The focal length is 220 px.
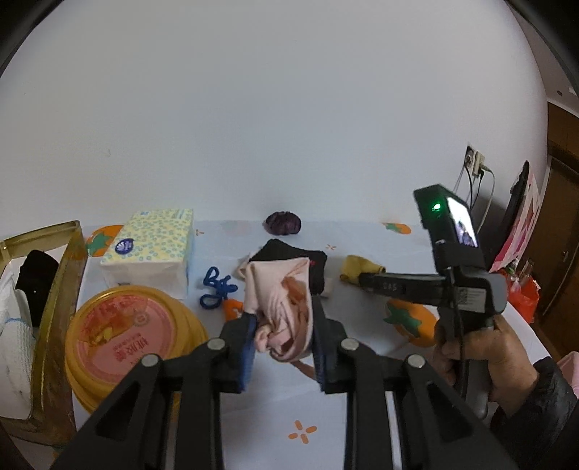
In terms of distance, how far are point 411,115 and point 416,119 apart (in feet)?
0.065

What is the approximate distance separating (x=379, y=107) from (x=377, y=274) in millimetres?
351

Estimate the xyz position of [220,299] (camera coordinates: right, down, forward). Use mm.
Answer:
(-66, 54, 218)

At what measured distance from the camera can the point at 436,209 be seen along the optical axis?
0.153 metres

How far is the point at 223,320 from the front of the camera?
0.668 ft

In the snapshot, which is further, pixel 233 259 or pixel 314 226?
pixel 314 226

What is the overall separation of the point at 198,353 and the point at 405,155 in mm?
544

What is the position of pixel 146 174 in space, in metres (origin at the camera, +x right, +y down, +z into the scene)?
(-0.224, -0.119, 0.296)

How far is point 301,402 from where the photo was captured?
5.69 inches

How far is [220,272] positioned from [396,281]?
200 millimetres

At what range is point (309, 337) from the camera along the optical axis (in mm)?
91

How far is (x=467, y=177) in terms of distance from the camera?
0.552m

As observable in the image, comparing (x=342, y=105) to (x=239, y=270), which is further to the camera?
(x=342, y=105)

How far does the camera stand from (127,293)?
0.450 ft

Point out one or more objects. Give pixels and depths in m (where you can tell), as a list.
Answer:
- tissue box [152,249]: 0.191 m
- gold tray [61,274]
- pink cloth [278,303]: 0.097 m
- round yellow tin [126,336]: 0.108 m

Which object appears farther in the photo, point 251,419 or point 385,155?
point 385,155

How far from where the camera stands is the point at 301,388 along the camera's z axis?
156 millimetres

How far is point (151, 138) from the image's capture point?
26.8 centimetres
